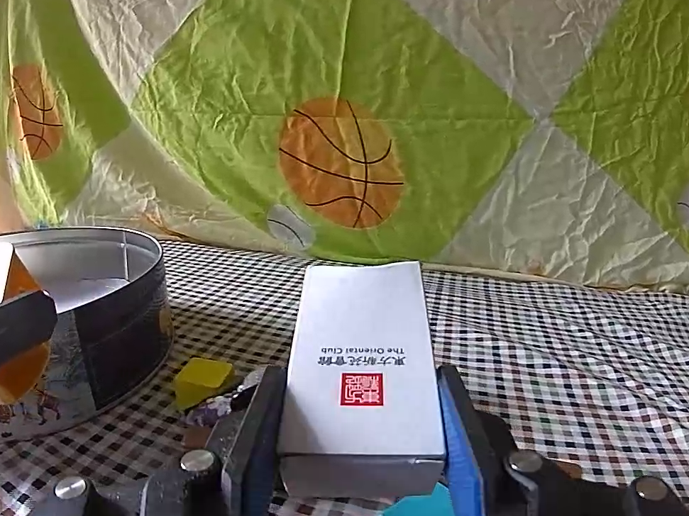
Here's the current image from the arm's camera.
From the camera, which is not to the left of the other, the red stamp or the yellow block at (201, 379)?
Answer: The red stamp
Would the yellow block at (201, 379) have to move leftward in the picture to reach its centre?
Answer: No
